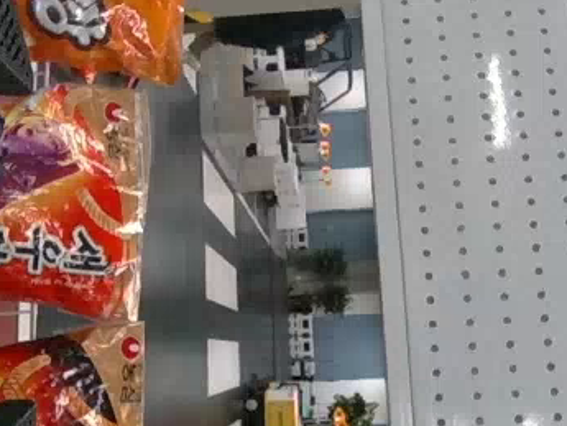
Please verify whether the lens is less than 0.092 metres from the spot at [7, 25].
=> no
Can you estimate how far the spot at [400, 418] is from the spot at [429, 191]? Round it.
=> Close to 0.16 metres.
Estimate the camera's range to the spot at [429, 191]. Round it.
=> Approximately 0.45 metres.
